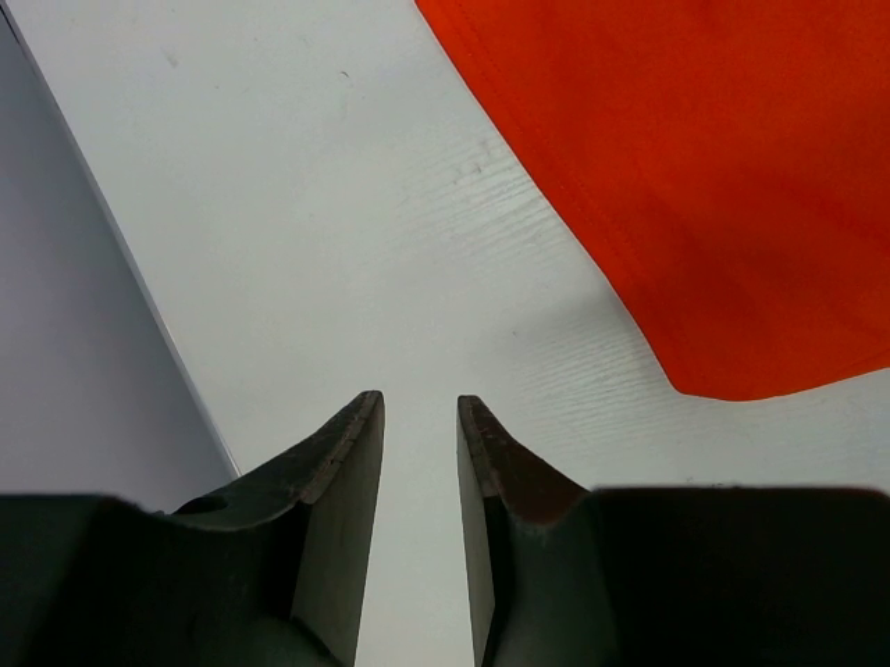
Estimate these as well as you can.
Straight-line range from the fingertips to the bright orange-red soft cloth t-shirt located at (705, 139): 160 millimetres.
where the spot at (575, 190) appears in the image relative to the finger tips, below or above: Above.
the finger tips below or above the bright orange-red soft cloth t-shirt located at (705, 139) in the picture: Below.
